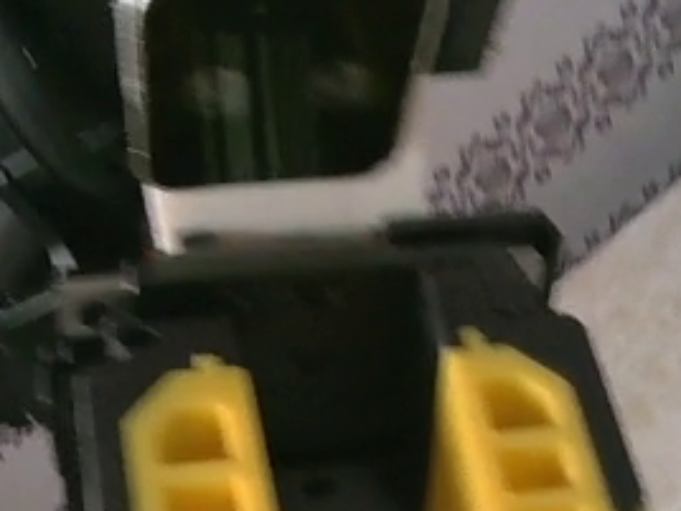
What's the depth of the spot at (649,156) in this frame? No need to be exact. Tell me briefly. About 828 mm.
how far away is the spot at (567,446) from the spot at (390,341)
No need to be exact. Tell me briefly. ~44 mm
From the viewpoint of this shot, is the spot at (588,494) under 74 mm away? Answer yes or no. no
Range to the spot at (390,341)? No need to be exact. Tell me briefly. I'd say 189 mm.
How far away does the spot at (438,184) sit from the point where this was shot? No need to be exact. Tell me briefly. Roughly 795 mm.
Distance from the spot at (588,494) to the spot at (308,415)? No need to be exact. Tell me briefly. About 62 mm.
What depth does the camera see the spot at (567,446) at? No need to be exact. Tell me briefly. Close to 157 mm.
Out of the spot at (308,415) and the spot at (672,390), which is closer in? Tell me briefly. The spot at (308,415) is closer.
